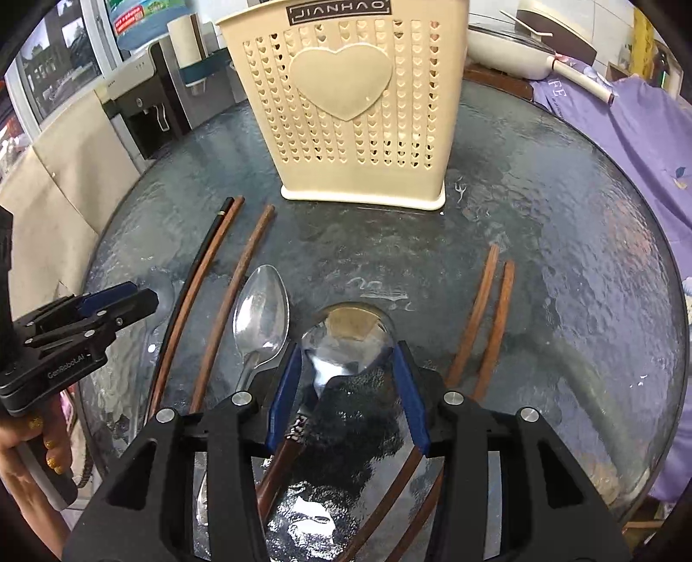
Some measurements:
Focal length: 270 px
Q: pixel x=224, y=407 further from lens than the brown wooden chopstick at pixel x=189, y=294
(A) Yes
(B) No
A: B
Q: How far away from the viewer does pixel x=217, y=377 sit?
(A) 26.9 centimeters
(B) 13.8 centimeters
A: B
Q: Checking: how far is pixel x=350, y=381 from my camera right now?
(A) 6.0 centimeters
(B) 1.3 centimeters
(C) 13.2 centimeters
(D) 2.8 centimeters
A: C
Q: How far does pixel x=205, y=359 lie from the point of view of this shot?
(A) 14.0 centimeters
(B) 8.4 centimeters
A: A
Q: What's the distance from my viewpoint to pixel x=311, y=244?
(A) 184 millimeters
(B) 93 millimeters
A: A
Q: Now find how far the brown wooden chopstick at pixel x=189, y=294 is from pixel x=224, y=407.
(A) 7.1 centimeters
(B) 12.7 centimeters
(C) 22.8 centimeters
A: B
